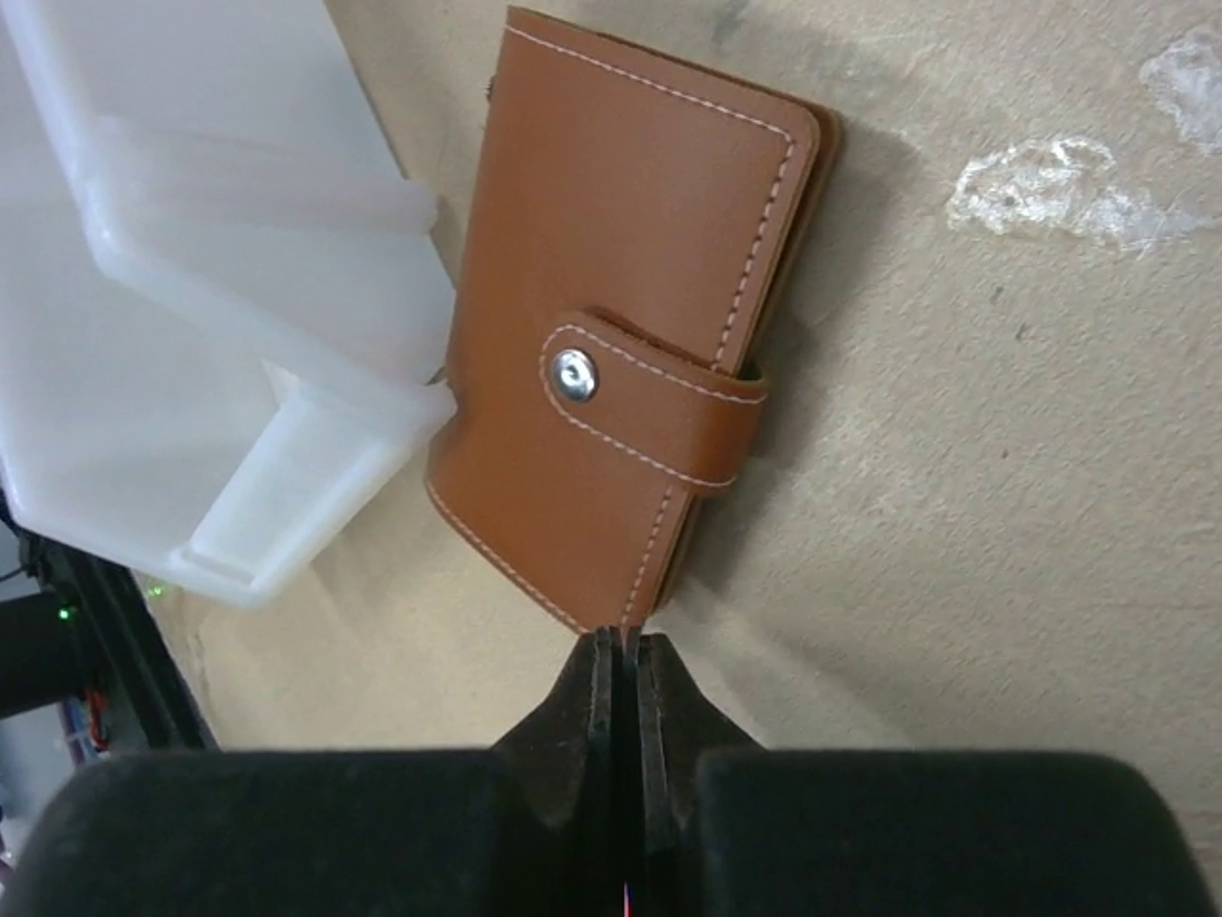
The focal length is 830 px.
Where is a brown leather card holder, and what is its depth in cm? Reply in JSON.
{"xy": [655, 161], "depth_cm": 12.9}
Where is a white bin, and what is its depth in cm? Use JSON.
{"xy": [176, 218], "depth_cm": 13.9}
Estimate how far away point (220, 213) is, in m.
0.147
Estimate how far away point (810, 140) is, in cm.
11.7
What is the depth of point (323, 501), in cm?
19.2
